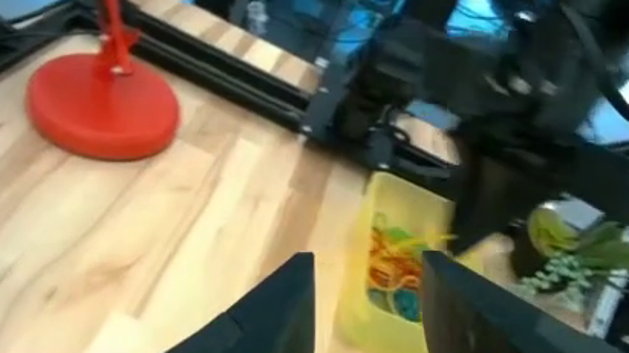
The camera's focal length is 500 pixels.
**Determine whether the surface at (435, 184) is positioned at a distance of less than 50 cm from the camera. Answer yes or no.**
no

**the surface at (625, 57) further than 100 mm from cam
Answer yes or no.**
yes

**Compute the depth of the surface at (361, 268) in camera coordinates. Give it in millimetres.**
Close to 459 mm.

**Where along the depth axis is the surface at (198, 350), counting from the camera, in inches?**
Looks like 2.5 in.

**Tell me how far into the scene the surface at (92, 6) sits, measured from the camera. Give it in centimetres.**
It's roughly 63.1 cm from the lens.

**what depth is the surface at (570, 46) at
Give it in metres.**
I'd say 0.256 m.

